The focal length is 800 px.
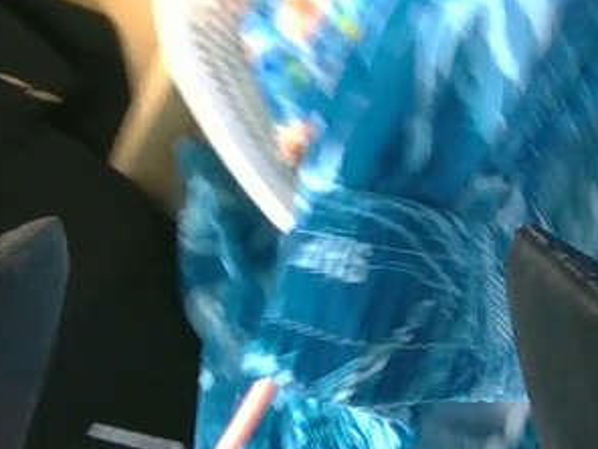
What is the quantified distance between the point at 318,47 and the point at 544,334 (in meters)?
0.354

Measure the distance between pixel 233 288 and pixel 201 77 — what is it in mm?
137

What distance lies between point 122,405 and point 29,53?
293 millimetres

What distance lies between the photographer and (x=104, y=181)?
1.963 ft

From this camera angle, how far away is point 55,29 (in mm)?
662

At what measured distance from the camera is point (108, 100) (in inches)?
25.77

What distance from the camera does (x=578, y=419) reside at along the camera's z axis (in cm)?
10.9

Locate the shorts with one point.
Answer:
[495, 265]

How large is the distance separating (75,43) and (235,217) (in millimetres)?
236

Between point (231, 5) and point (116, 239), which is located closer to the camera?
point (231, 5)

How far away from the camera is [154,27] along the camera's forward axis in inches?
25.05

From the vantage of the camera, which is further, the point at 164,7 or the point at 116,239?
the point at 116,239

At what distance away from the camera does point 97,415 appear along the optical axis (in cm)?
52.1

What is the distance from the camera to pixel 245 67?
518 mm

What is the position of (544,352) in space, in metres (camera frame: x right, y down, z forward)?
(0.038, 0.020, 0.124)

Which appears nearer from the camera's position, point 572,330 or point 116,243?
point 572,330

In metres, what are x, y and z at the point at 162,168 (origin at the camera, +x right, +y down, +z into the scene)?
(-0.109, -0.045, 0.634)

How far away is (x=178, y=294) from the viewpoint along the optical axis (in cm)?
58.8
